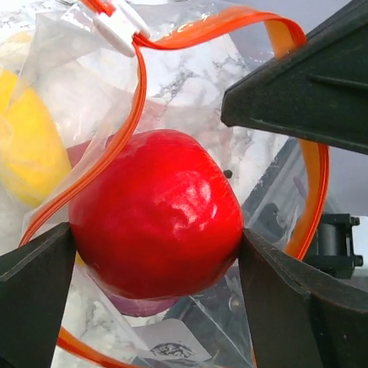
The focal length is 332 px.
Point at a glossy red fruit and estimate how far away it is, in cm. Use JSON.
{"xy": [154, 216], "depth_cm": 12.1}
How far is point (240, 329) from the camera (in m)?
0.44
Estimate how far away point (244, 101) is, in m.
0.13
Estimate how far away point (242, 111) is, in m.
0.14
